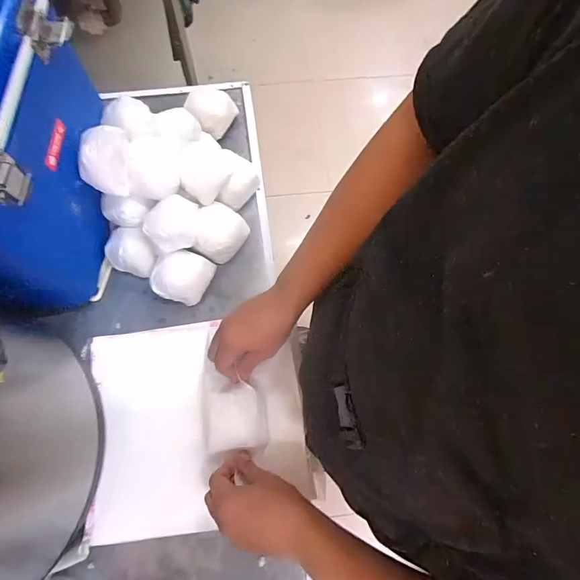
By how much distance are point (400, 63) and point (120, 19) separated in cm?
121.1

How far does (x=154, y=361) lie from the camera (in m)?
0.541

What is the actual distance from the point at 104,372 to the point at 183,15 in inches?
40.26

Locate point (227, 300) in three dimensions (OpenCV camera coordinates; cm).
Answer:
(-9.2, 1.5, 56.7)

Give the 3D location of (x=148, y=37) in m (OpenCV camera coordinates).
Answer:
(-0.618, -1.102, 1.678)

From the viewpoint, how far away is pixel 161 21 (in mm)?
1623

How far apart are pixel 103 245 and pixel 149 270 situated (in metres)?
0.076

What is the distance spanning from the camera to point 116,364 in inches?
20.90

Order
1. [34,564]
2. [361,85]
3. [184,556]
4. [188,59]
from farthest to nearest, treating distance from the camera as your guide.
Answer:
[361,85] → [188,59] → [184,556] → [34,564]

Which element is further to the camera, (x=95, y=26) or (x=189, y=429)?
(x=95, y=26)

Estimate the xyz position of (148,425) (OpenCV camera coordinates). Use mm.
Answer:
(-193, 185, 523)

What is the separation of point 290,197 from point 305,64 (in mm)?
678

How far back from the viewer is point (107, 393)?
0.522 m

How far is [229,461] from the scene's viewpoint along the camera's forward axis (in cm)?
47.8

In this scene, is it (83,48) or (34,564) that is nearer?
(34,564)

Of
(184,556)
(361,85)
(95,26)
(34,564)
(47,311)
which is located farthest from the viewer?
(361,85)

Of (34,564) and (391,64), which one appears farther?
(391,64)

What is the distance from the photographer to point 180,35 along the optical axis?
109.6 cm

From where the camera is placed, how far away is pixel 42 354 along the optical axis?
0.464 m

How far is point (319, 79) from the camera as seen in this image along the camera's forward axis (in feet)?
5.710

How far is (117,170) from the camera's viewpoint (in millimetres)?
508

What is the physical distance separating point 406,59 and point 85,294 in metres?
1.823

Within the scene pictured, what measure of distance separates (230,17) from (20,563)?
191.0 centimetres
